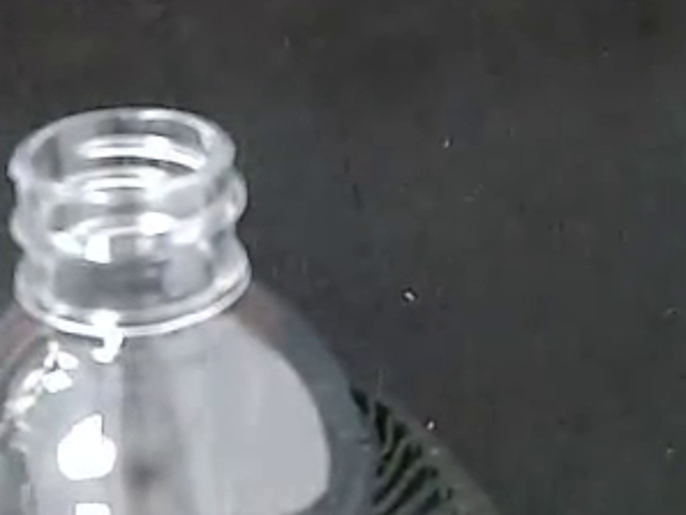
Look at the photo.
### Is the surface at (398, 513) farther from the camera than the surface at (606, 112)? Write 1 for yes and 0 for no.
0

### Depth reading at the surface at (550, 324)? A rough figure will do.
The distance between the camera and the surface at (550, 324) comes out to 18 cm.

### How far from the camera would you say the surface at (255, 195) is? A rough figure will do.
From where the picture was taken, the surface at (255, 195) is about 17 cm away.

### Where along the depth axis is the surface at (513, 174), counting from the camera? A rough figure will do.
In this image, the depth of the surface at (513, 174) is roughly 18 cm.

